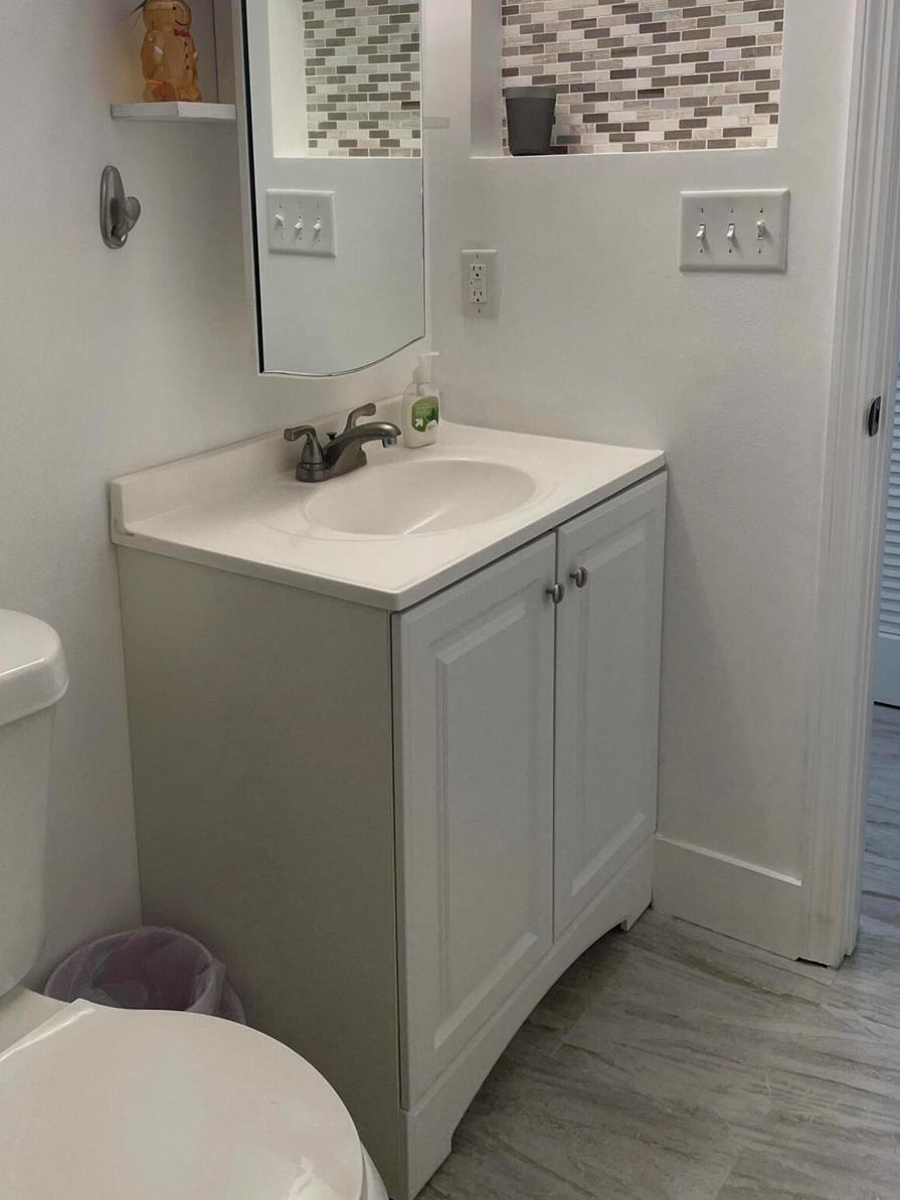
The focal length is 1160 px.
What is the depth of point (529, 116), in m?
1.950
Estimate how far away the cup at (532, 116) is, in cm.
199.5
